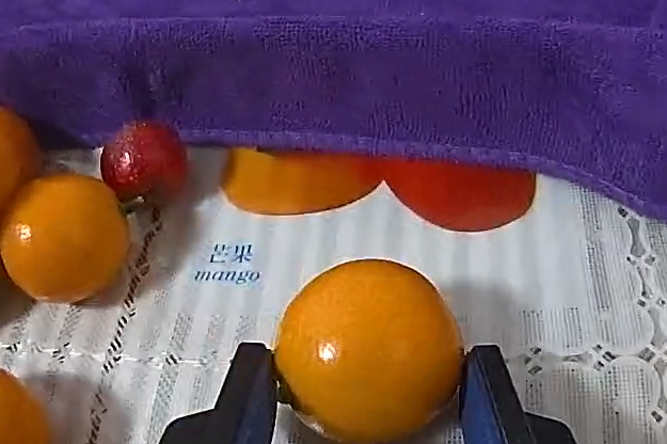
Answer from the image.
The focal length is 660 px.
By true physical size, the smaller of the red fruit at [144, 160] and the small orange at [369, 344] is the red fruit.
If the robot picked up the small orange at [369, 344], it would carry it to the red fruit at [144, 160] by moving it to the left in the frame.
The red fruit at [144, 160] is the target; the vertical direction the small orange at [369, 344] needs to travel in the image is up.
